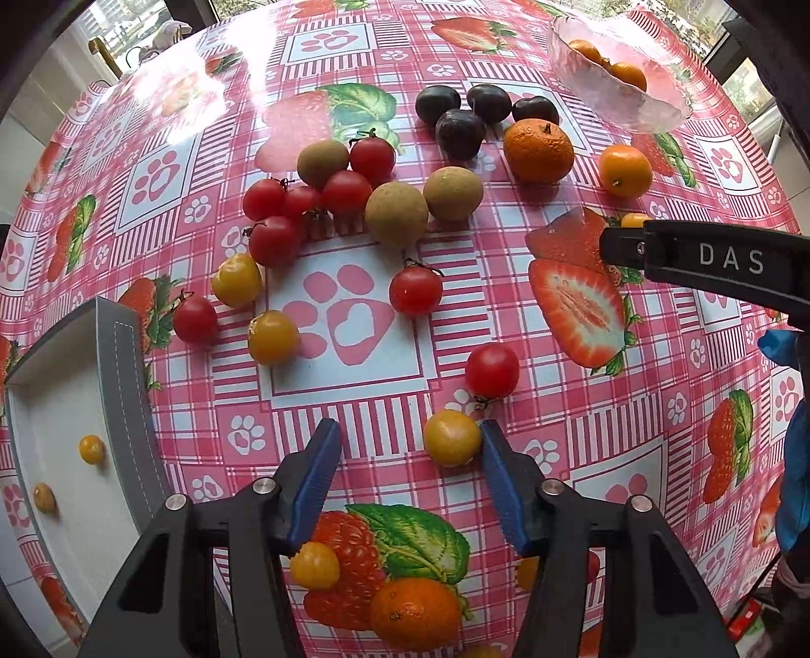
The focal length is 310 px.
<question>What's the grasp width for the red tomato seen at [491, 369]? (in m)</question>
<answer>I'd put it at 0.022 m.</answer>
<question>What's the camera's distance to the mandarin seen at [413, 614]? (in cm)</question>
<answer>8.9 cm, roughly.</answer>
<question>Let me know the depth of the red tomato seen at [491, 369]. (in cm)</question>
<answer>That's 11.4 cm.</answer>
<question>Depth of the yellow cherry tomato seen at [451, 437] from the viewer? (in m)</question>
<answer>The yellow cherry tomato seen at [451, 437] sits about 0.110 m away.</answer>
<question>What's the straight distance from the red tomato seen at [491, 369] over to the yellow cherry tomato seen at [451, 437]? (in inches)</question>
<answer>Estimated: 1.2 in.</answer>
